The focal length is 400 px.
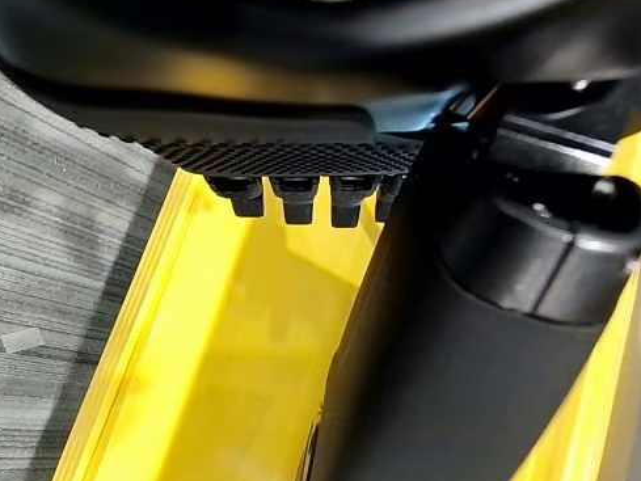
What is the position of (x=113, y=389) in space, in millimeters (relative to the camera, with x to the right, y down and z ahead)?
(-219, 158, 418)

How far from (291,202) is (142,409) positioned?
0.38 m

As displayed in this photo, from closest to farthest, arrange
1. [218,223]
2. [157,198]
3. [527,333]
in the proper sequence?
[527,333] < [218,223] < [157,198]

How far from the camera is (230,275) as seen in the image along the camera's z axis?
19.36 inches

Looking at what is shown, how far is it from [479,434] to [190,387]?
1.486ft

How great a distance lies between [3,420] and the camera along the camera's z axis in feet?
1.68

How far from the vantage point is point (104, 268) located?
591mm

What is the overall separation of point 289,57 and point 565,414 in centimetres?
20.9

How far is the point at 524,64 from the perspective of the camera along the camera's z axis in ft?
0.16

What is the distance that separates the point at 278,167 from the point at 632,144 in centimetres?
21.4

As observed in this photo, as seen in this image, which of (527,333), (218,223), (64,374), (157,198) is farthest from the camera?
(157,198)

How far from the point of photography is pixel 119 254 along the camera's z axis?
60.5 centimetres

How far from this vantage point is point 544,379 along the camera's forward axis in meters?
0.07

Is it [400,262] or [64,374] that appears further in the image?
[64,374]

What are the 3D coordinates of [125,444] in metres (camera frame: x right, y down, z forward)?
(-0.210, 0.220, 0.423)

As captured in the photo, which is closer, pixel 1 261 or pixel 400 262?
pixel 400 262

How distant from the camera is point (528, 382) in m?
0.07

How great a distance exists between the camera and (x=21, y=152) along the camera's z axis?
0.52 m

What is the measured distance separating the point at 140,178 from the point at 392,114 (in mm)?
634

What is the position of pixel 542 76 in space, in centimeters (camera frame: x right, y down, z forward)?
(2.9, -2.1, 5.1)

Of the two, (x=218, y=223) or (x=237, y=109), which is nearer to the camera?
(x=237, y=109)

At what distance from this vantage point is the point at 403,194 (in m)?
0.07

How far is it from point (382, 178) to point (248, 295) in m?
0.41
